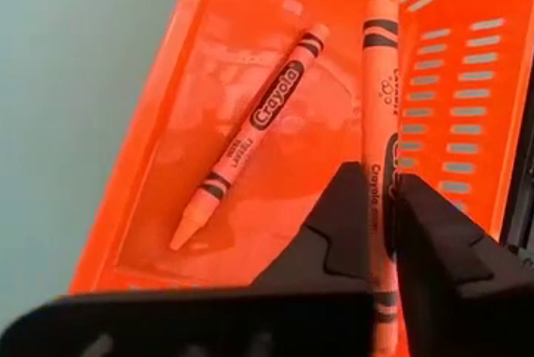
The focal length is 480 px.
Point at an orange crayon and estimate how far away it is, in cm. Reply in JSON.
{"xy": [218, 182], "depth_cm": 15.3}
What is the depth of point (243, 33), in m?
0.170
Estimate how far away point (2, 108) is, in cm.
13.0
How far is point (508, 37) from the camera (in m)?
0.167
